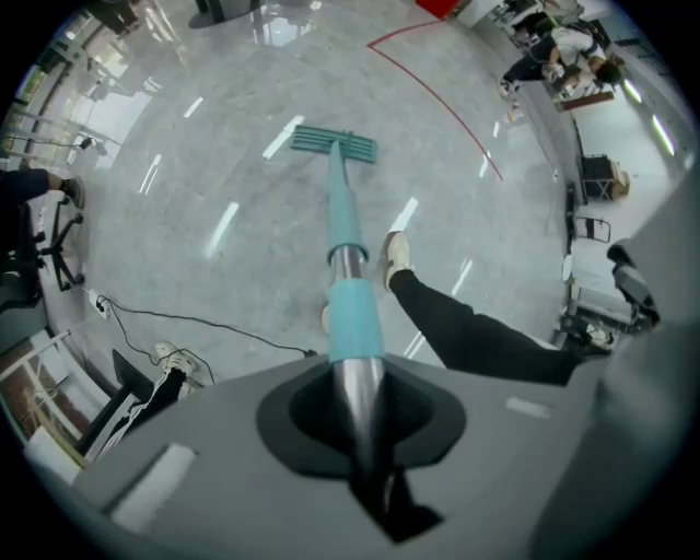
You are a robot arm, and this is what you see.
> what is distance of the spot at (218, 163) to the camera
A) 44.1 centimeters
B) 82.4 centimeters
A)
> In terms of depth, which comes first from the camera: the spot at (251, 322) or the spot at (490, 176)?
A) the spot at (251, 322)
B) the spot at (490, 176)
A)
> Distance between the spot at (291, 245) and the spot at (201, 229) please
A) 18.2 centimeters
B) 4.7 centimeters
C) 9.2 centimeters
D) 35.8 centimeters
D)
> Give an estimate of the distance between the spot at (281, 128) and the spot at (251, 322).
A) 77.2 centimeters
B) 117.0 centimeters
A)
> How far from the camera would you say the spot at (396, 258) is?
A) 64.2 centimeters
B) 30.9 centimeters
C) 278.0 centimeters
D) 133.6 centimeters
A)
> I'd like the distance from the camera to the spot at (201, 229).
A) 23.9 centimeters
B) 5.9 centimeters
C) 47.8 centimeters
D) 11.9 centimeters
C)
